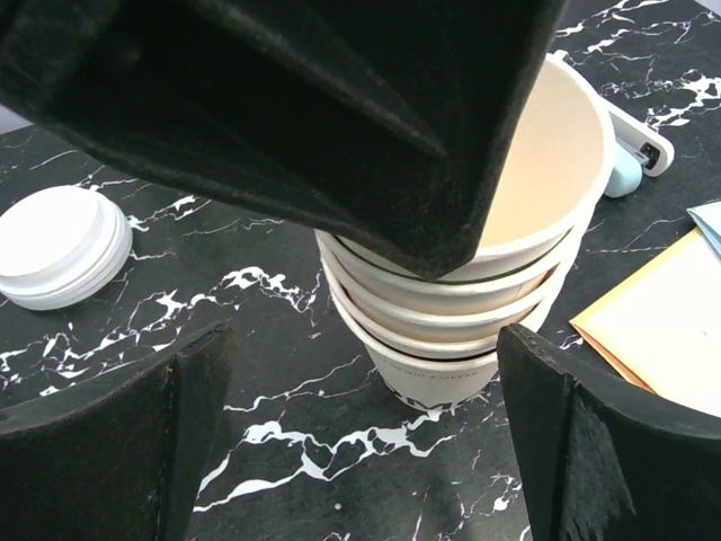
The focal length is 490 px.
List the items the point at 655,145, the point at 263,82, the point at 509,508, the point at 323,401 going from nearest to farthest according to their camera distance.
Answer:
the point at 263,82 < the point at 509,508 < the point at 323,401 < the point at 655,145

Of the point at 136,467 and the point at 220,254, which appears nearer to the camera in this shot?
the point at 136,467

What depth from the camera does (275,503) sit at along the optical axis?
0.824 ft

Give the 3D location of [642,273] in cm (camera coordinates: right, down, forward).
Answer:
(17.9, 0.2, 29.9)

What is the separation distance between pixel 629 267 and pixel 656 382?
8.0cm

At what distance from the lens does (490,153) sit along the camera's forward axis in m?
0.073

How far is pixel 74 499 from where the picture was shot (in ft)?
0.252

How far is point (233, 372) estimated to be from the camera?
0.295m

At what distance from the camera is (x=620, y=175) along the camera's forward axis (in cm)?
31.9

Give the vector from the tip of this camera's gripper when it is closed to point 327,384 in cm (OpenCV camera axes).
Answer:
(-2.0, 4.7, 13.5)

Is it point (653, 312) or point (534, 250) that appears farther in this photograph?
point (653, 312)

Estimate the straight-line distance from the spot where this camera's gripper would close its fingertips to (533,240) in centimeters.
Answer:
6.1

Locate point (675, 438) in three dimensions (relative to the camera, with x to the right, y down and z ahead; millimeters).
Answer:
(39, 21, 58)

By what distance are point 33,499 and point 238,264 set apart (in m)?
0.277

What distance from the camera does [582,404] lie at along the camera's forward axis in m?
0.084

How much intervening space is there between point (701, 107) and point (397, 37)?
1.426ft

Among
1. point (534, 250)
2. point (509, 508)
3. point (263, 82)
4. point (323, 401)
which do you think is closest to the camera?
point (263, 82)

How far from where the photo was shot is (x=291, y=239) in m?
0.346

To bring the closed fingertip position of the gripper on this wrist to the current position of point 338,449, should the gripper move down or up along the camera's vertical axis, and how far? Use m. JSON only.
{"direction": "down", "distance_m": 0.077}

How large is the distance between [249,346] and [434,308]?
0.200 metres

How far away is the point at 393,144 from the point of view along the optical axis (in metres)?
0.072

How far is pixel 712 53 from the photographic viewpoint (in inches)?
16.45

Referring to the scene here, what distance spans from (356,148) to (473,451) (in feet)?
0.729

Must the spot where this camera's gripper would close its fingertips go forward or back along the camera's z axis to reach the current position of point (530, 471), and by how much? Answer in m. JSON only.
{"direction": "back", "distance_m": 0.034}

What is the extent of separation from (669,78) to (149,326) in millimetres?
457

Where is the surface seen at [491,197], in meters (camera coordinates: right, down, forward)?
(0.022, -0.012, 0.082)

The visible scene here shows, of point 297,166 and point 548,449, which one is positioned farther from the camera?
point 548,449
